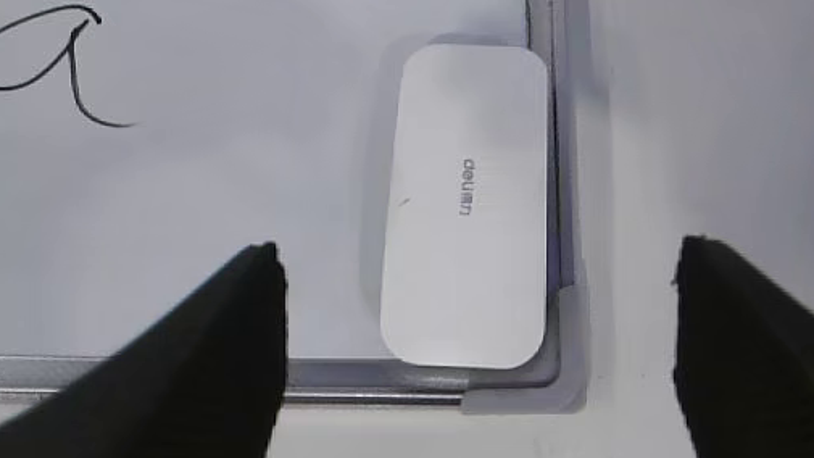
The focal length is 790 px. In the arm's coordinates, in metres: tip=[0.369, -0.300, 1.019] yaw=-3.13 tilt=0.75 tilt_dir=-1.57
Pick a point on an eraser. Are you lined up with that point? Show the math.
Eraser: pixel (463, 205)
Where the gripper would land if lowered straight down: (466, 350)
Error right in the picture ~ -0.001 m
Error up in the picture ~ 0.054 m
Picture right, in the arm's axes = (cos(yaw), sin(yaw)) = (cos(-3.13), sin(-3.13)) = (-1.000, -0.012)
Picture up, in the arm's axes = (-sin(yaw), cos(yaw)) = (0.012, -1.000)
Move = error right * picture right + error up * picture up = -0.001 * (-1.000, -0.012) + 0.054 * (0.012, -1.000) = (0.002, -0.054) m
Target = tip + move = (0.369, -0.300) + (0.002, -0.054) = (0.371, -0.354) m
Length of the move = sqrt(0.002**2 + (-0.054)**2) = 0.054 m
Lined up (within 0.02 m)? 0.054 >= 0.02, so no
